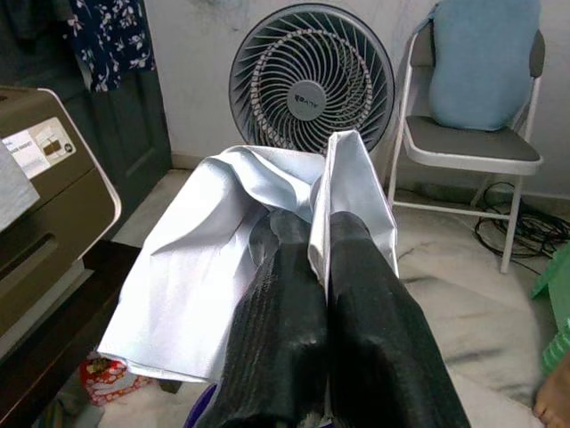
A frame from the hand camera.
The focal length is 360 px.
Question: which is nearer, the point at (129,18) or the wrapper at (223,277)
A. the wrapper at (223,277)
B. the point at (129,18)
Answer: A

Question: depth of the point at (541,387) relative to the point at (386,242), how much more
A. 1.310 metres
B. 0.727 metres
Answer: B

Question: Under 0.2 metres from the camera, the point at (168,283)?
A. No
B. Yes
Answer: B

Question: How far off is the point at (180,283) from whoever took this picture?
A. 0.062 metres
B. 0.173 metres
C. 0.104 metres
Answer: C

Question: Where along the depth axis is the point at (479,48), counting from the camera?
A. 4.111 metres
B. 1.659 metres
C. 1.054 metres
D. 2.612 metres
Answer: C

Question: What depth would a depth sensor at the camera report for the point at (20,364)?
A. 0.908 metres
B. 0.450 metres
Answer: B

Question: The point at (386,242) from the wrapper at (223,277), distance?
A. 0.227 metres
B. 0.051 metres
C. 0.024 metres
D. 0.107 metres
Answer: B

